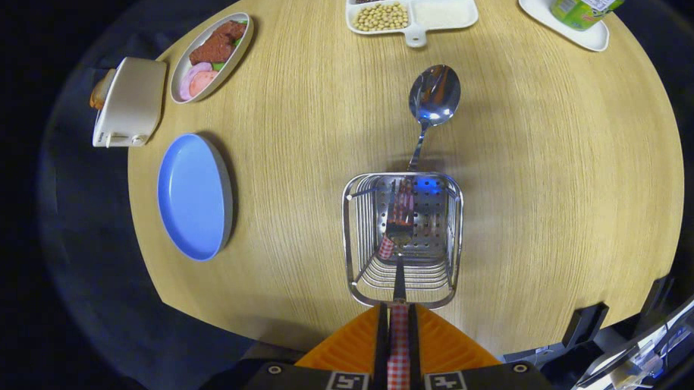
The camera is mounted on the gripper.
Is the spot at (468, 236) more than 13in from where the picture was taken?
No
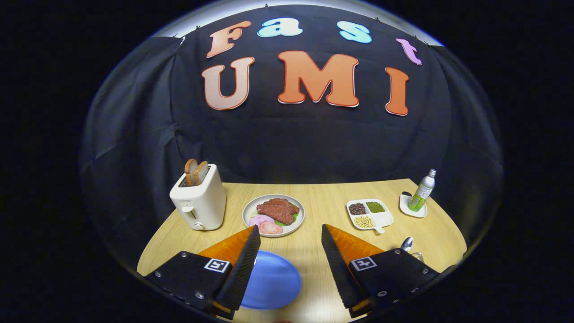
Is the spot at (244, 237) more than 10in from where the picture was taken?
No
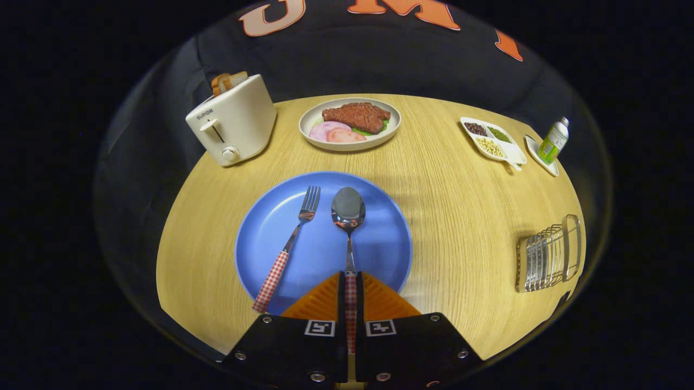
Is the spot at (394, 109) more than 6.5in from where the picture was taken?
Yes
